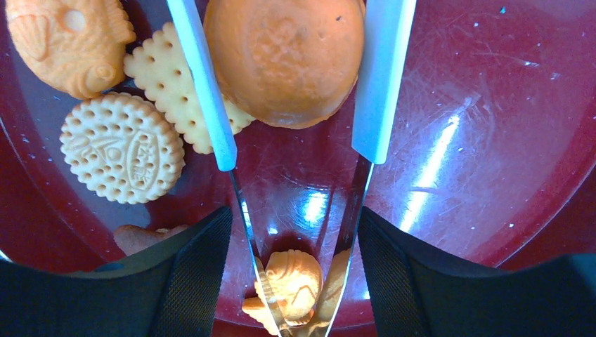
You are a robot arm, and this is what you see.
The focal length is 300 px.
Estimate the distance between the camera and the point at column 437, row 125. (Unit: m) Reply in plain English.
Answer: That's 0.139 meters.
From where this photo was taken, how far away is the point at column 185, row 83, in m? Reply in plain English.
Answer: Looks like 0.114 meters.
i need the depth for the point at column 567, row 155
(Unit: m) Reply in plain English.
Answer: Its depth is about 0.150 meters.
Estimate depth: the point at column 403, row 18. (Unit: m) Reply in plain English.
Answer: It's roughly 0.079 meters from the lens.
What distance separates the point at column 143, row 214 from the camera, in m? Reply in plain English.
Answer: I'd estimate 0.150 meters.
Need depth of the point at column 114, row 54 from the camera. (Unit: m) Reply in plain English.
Answer: I'd estimate 0.106 meters.
